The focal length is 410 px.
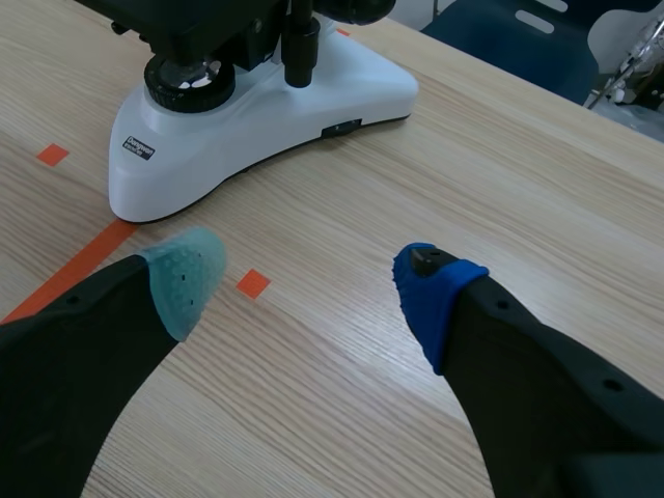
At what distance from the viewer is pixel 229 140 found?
0.31 metres

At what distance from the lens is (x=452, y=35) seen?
103.3cm

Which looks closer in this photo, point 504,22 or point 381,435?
point 381,435

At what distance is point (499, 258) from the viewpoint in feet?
1.17

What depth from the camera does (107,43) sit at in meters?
0.43

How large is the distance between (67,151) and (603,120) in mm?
561

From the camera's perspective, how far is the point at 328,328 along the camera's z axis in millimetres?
305

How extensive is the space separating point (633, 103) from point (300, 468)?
1.85 meters

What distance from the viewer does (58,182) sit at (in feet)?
1.11

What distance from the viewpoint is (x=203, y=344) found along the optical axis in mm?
287

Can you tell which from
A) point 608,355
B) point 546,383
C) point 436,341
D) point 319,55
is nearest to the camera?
point 546,383

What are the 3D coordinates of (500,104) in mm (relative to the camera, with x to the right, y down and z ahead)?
(184, -162, 457)

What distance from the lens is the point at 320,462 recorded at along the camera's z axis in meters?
0.26

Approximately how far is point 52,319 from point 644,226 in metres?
0.48

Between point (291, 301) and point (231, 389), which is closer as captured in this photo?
point (231, 389)

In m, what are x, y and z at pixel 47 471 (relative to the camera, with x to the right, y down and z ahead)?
(-0.058, 0.044, 0.079)

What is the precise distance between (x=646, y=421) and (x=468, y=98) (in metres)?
0.45

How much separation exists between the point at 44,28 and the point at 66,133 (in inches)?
6.34

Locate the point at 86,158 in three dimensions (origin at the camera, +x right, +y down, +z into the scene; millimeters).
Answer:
(-221, -78, 353)

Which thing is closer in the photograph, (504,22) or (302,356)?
(302,356)

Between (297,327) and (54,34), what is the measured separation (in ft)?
1.35

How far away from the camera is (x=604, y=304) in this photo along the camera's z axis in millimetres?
346

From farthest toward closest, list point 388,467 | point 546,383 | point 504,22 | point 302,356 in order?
1. point 504,22
2. point 302,356
3. point 388,467
4. point 546,383
